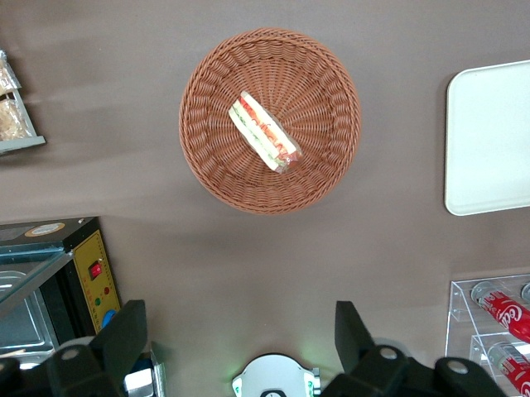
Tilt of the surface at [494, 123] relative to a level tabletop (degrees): 0
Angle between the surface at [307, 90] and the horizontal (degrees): 4
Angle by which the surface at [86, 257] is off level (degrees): 88
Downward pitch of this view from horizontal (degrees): 73
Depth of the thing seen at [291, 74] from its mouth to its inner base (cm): 4.5
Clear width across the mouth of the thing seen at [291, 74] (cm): 27.3
